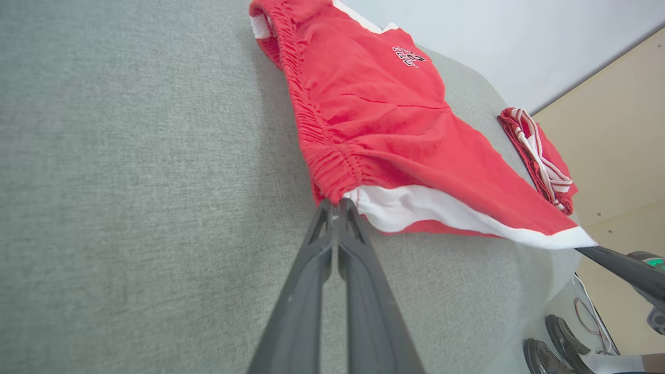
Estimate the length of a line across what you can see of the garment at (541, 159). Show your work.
Actual span ≈ 18.8 cm
Edges: (512, 107), (571, 213)
Span in the image = √((571 − 512)² + (213 − 107)²) = 121 px
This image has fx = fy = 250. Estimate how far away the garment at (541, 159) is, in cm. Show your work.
Distance = focal length × actual span ÷ span in the image = 250 × 18.8 ÷ 121 = 38.8 cm
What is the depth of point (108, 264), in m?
0.10
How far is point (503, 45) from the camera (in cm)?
76.8
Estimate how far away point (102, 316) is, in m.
0.09
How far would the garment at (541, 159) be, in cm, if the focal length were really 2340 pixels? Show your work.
Distance = focal length × actual span ÷ span in the image = 2340 × 18.8 ÷ 121 = 363.6 cm
